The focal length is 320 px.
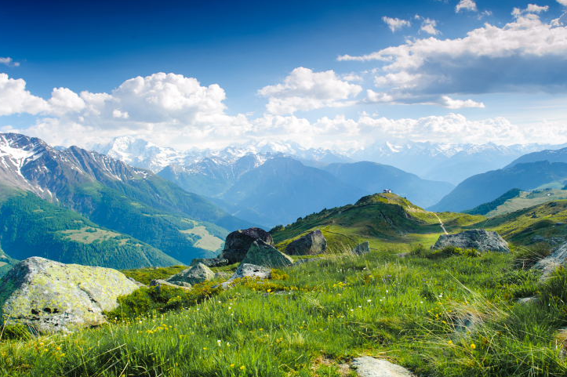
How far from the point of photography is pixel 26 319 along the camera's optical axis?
937 cm

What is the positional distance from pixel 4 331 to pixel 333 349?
8136 mm

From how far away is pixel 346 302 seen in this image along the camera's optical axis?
722 cm

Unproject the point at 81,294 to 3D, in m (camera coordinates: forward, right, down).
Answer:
(10.96, -6.34, 3.45)

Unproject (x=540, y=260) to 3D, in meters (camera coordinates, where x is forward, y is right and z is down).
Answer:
(8.72, 7.69, 2.20)

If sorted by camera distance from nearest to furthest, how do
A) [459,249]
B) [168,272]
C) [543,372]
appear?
[543,372] < [459,249] < [168,272]

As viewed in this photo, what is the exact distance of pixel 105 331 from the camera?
20.8 ft

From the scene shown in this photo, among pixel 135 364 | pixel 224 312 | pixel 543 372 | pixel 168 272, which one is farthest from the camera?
pixel 168 272

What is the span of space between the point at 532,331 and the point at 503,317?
551 mm

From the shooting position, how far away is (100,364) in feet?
15.8

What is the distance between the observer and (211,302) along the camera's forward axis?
838 centimetres

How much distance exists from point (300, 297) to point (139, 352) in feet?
14.2

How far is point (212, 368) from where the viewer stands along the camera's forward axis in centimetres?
428

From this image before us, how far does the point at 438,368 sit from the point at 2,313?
35.1 feet

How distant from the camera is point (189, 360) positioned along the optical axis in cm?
465

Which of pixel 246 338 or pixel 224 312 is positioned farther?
pixel 224 312

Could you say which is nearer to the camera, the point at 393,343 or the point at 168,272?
the point at 393,343

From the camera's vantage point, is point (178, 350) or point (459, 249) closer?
point (178, 350)

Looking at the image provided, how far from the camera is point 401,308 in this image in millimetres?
6543

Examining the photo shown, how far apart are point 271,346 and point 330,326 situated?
59.6 inches

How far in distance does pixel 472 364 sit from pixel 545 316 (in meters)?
1.81

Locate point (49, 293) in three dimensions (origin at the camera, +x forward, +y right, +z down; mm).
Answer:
(10160, -6752, 3141)

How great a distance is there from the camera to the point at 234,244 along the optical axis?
1756 inches
